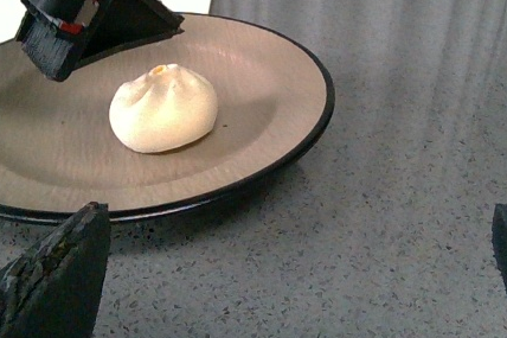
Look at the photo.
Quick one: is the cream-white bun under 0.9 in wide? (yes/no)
no
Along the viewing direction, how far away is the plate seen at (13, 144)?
~9.8 in
